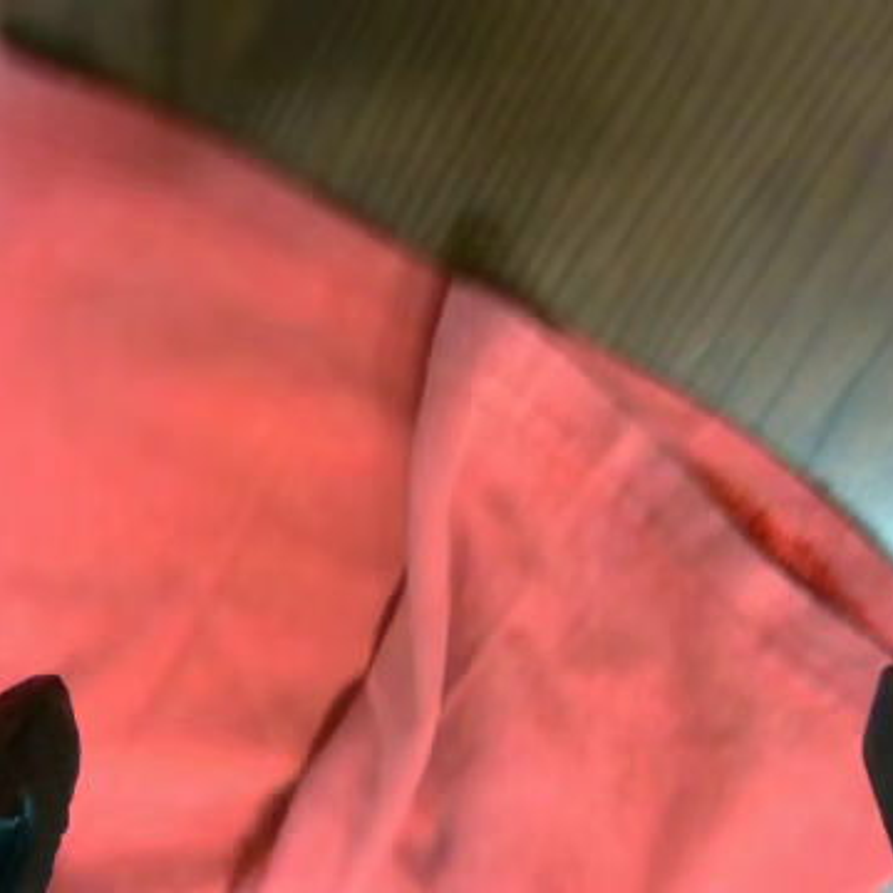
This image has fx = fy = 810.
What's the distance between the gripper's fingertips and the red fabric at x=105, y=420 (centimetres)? 15.2
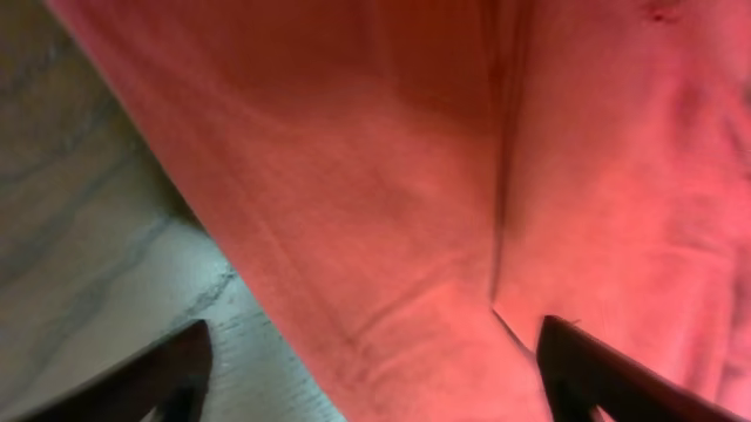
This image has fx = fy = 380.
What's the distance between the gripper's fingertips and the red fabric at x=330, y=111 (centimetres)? 6.1
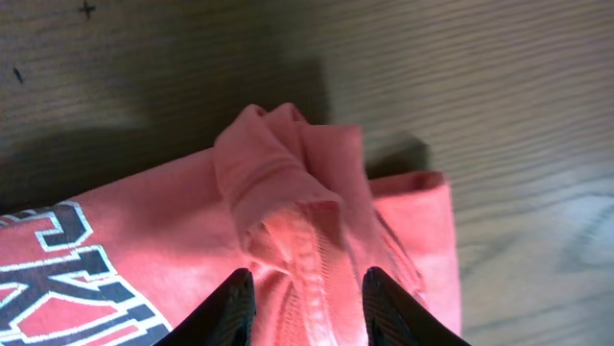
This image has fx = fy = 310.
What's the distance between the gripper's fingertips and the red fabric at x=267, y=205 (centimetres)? 3.0
